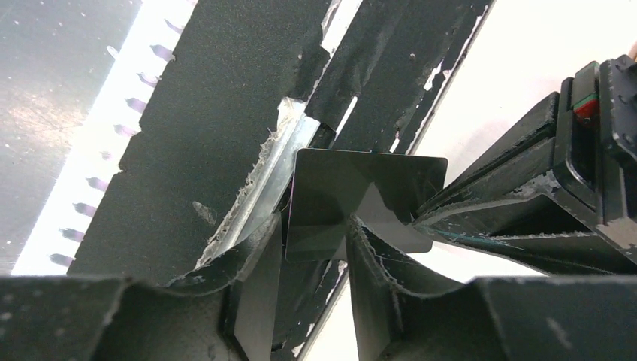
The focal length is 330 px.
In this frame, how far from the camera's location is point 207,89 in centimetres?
12.4

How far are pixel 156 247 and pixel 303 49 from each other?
99 millimetres

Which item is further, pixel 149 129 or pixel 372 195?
pixel 372 195

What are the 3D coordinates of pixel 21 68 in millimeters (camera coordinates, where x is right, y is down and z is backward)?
(-97, -37, -106)

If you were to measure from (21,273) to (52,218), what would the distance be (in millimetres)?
24

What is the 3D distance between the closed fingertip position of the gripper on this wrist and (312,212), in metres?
0.003

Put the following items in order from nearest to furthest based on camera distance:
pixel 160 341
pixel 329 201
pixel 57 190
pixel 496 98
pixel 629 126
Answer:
pixel 160 341 → pixel 629 126 → pixel 57 190 → pixel 329 201 → pixel 496 98

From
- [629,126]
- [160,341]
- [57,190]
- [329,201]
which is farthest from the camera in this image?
[329,201]

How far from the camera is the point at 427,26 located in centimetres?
15.0

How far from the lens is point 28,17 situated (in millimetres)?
103

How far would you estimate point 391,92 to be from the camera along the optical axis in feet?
0.499

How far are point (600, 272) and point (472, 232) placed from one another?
45mm

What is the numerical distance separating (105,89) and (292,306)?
123 millimetres

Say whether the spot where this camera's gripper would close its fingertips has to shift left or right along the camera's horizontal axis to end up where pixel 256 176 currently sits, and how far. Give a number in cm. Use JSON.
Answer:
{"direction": "left", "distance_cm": 2.4}

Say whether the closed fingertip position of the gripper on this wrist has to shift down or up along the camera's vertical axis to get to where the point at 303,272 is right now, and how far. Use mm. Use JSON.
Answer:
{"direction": "down", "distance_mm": 28}

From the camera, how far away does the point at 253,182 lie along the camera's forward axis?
0.136 meters

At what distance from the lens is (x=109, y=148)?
0.119 metres

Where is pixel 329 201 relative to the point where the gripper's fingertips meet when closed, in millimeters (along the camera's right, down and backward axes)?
(7, -7, -3)

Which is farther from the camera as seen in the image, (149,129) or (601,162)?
(149,129)

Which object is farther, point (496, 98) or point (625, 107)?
point (496, 98)

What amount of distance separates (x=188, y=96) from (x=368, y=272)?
9.1cm

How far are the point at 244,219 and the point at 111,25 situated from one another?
8.5 cm

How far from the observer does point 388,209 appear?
0.164 m

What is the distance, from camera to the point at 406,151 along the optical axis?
0.531ft

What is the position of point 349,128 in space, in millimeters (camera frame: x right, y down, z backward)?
(15, -25, -150)

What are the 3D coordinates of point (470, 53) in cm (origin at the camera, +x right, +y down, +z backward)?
(7.8, -6.5, -16.3)

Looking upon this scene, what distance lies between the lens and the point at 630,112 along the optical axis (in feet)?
0.292
